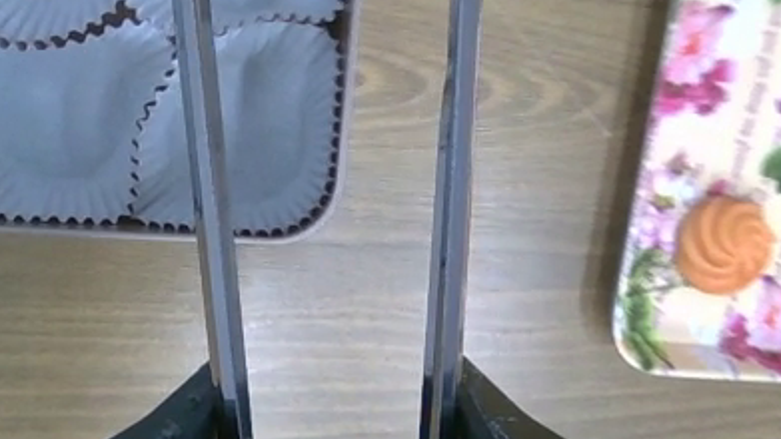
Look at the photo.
If the orange swirl cookie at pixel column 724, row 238 must leave the photo by the nearest side, which way does it travel, left or right?
right
To spot the orange swirl cookie near the beginning of an edge-to-edge sweep of the photo, should the sweep begin at the right or left edge?
right
